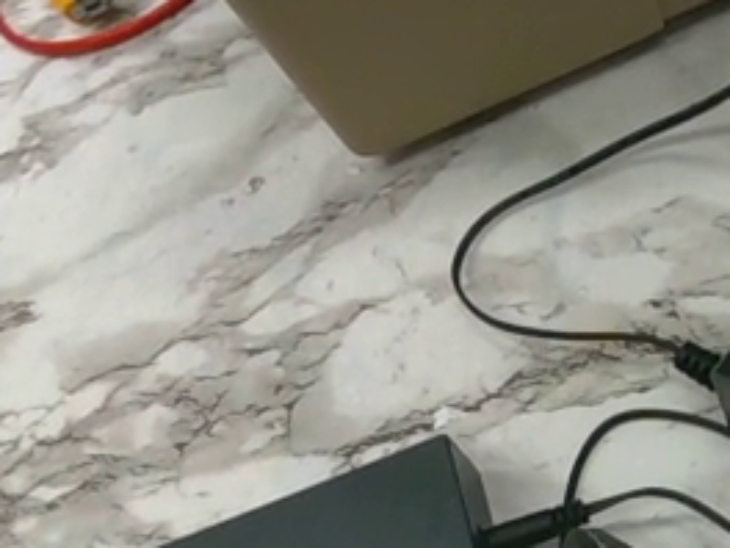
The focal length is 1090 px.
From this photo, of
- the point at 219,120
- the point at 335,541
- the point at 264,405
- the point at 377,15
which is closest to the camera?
the point at 335,541

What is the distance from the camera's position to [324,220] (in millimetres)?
382

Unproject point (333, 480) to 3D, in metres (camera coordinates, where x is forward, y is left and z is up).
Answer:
(0.290, 0.009, -0.056)

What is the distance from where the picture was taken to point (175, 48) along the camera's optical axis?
480mm

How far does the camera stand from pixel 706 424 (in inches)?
10.96

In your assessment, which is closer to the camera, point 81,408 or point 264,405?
point 264,405

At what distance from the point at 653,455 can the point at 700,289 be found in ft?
0.164

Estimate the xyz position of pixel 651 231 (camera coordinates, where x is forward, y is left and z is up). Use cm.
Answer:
(32.0, -8.1, 1.1)

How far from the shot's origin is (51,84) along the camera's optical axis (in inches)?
20.12

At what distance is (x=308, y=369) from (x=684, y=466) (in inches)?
4.86

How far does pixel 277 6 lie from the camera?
0.315m

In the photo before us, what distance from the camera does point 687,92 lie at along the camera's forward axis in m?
0.342

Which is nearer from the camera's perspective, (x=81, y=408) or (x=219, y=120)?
(x=81, y=408)

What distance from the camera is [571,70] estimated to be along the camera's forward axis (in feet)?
1.163

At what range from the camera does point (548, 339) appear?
0.984 ft

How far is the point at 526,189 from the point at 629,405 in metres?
0.084

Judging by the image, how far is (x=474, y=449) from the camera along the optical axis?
12.03 inches

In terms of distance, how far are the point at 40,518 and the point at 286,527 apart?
0.121 meters

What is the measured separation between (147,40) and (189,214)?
11.5cm

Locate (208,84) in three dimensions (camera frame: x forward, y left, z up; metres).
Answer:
(0.454, 0.065, 0.077)

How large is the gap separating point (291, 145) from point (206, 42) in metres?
0.088

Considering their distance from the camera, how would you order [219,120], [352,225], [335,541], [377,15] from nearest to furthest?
[335,541]
[377,15]
[352,225]
[219,120]
